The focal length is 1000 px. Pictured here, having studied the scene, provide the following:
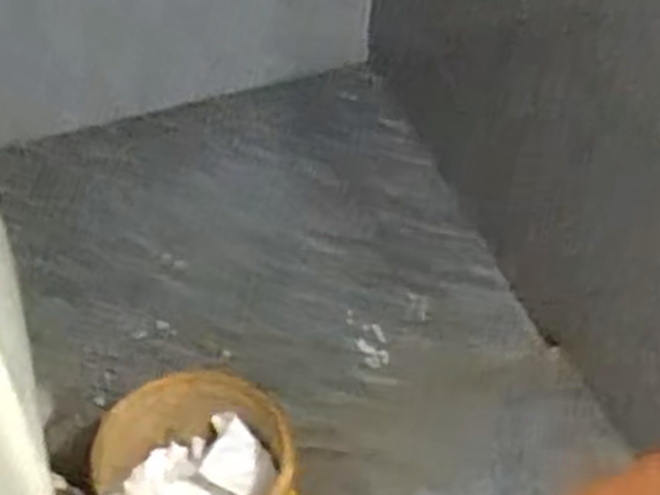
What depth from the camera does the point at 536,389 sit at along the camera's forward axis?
1739 millimetres

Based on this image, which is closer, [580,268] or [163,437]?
[163,437]

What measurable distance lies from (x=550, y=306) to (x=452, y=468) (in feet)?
1.163

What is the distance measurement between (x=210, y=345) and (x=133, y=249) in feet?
0.868

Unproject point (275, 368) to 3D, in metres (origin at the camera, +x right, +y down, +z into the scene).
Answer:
(-0.096, 0.210, 1.746)

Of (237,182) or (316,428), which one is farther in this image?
(237,182)

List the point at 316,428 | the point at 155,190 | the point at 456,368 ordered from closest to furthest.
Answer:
the point at 316,428 < the point at 456,368 < the point at 155,190

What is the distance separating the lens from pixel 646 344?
172.0 cm

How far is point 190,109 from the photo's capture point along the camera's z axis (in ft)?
7.077

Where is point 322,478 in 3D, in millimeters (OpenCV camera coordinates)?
(-13, 351, 1534)

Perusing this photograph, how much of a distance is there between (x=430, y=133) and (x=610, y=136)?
0.555 meters

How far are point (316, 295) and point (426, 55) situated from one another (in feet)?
1.716

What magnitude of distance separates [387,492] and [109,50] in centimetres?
106.6

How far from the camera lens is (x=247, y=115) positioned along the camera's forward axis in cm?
211.5

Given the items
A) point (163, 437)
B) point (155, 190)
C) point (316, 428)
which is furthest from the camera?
point (155, 190)

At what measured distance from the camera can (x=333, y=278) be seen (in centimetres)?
186.0

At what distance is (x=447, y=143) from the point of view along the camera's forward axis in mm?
1992

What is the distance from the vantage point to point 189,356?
175.2 centimetres

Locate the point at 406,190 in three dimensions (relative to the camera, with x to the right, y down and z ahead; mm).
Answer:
(150, -112, 1964)

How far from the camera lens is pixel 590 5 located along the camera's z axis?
4.282ft

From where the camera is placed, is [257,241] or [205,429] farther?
[257,241]

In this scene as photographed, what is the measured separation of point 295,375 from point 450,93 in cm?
66.5

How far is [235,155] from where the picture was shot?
201.7cm
